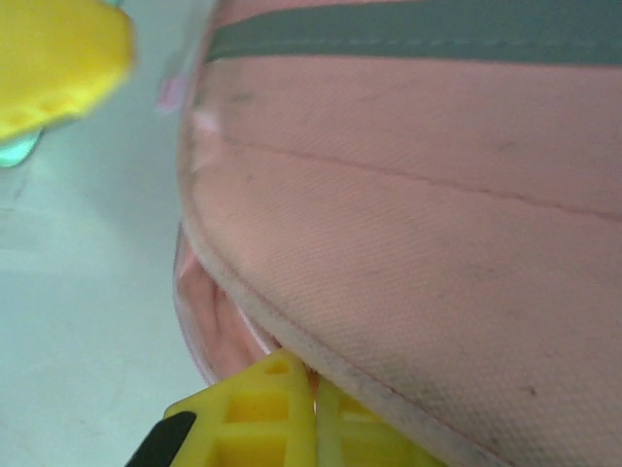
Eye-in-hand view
Q1. Depth of the spot at pixel x=576, y=385 from the viewer? Round it.
A1. 5 cm

Q2. What distance is the spot at pixel x=32, y=376 from the camera at? Round it.
A2. 30 cm

Q3. Any idea how far the spot at pixel x=210, y=251 is from the spot at pixel x=32, y=376? Round it.
A3. 31 cm

Q4. The spot at pixel x=29, y=324 is how far from the spot at pixel x=81, y=174? Round it.
A4. 13 cm

Q5. Give me the depth of the spot at pixel x=29, y=324. Round it.
A5. 31 cm

